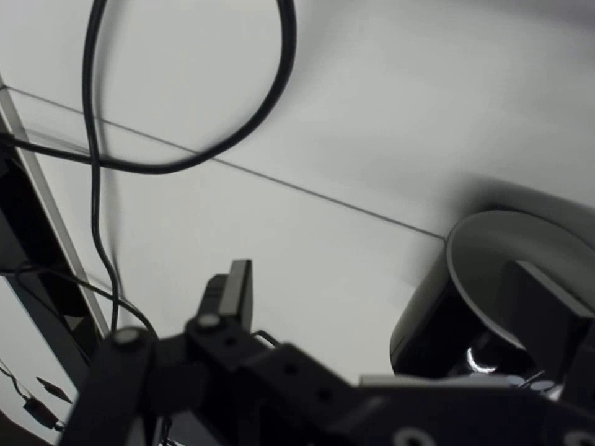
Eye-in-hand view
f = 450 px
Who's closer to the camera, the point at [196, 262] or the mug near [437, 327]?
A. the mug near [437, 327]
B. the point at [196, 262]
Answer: A. the mug near [437, 327]
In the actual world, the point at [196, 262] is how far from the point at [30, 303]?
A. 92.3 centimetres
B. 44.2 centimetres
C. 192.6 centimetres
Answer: B. 44.2 centimetres
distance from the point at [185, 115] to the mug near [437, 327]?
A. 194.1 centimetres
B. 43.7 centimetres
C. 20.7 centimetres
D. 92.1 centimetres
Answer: C. 20.7 centimetres
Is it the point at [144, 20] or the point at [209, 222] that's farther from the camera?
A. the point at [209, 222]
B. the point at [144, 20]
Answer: A. the point at [209, 222]
